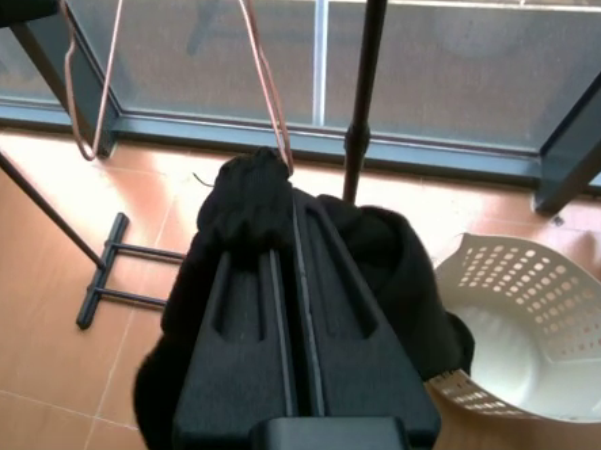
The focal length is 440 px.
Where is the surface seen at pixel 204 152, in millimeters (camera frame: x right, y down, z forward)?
(-341, -258, 1538)

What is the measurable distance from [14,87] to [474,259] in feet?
5.432

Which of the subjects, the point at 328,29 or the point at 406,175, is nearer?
the point at 328,29

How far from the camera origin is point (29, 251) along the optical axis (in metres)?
1.376

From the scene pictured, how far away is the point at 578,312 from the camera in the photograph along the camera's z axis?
3.551 ft

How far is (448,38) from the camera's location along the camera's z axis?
1.128 metres

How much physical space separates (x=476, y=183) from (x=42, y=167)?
1.504 metres

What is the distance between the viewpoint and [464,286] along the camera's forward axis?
1231 mm

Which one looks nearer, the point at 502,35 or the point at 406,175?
the point at 502,35

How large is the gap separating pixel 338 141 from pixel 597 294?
0.797 meters

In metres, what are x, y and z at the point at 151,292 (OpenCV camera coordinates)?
(-0.456, 0.205, 1.310)

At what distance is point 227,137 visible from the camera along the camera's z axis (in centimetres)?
148.8

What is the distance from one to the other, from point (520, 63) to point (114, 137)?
1.280m

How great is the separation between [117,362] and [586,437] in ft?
3.992

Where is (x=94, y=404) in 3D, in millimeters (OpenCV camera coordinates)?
(-570, 500, 1165)

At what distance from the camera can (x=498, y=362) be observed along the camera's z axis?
4.015 ft

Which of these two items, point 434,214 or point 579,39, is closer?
point 579,39

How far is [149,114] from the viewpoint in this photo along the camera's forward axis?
153.9 centimetres

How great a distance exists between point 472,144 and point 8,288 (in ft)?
5.057

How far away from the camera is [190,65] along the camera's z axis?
4.332 feet

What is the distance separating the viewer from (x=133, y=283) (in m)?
1.322
